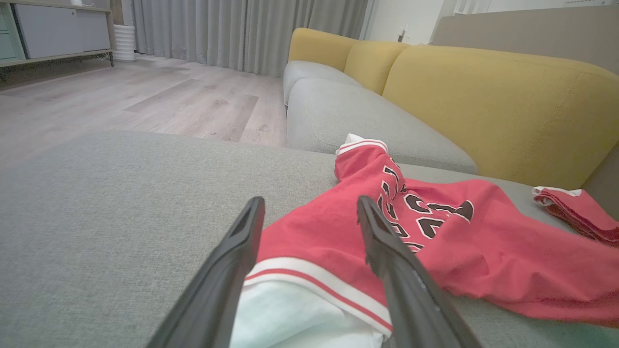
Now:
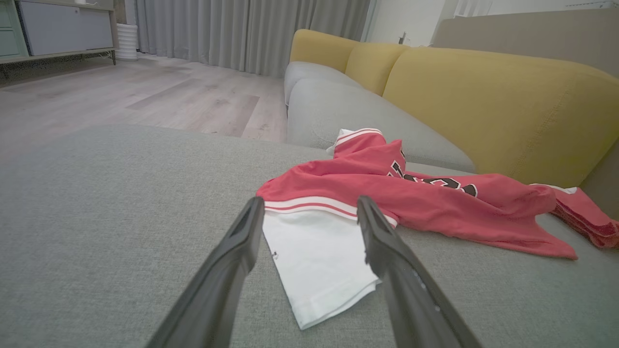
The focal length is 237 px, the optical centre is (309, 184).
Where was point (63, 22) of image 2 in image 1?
[60, 24]
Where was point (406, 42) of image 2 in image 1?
[406, 40]
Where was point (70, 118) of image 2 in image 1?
[68, 121]
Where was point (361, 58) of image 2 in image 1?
[360, 56]
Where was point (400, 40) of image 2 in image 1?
[399, 38]
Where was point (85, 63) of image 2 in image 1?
[83, 65]
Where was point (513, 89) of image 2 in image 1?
[515, 89]
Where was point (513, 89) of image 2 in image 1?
[515, 88]
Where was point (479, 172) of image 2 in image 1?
[482, 174]
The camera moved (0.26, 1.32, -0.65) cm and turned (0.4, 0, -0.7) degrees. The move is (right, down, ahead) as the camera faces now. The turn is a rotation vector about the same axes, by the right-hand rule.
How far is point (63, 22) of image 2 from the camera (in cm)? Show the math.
In image 1: (60, 24)
Lens distortion: too large to triangulate
Estimated depth ≈ 157.8 cm
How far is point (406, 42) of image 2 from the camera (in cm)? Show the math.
In image 1: (406, 40)
Lens distortion: small
Corrected for the turn = (406, 40) rotated by (-0.4, 0, 0.7) degrees = (407, 43)
Parallax in x = 407 - 406 = 1 px, too small to triangulate
Estimated depth ≈ 201.0 cm
